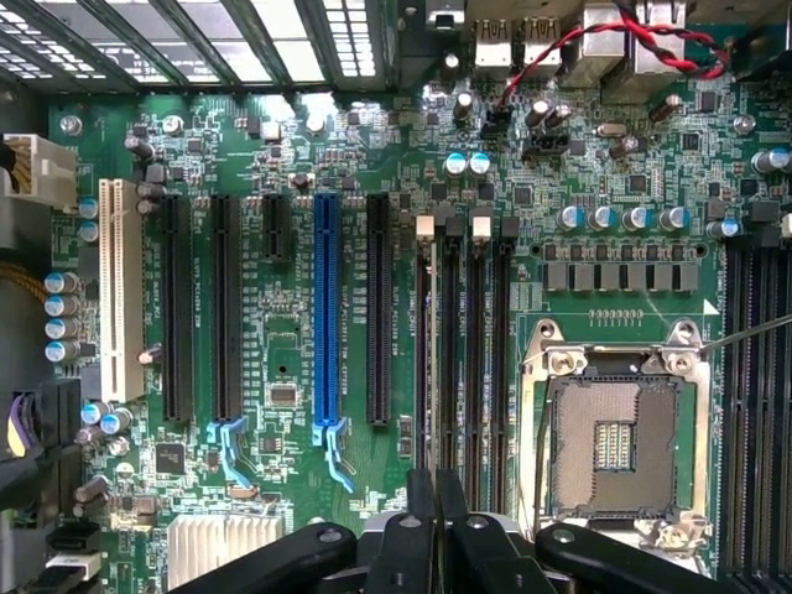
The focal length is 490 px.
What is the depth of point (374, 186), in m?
0.20
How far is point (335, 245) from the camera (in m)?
0.19
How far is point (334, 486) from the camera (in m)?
0.20
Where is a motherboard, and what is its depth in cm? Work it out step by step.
Pixel: (334, 293)
Opposite edges: (51, 344), (723, 322)
Apparent size = sqrt((723 - 51)^2 + (344 - 322)^2) = 672 px
Actual size ≈ 27.0 cm
Distance = focal length * actual size / apparent size = 490 * 27.0 / 672 = 19.7 cm
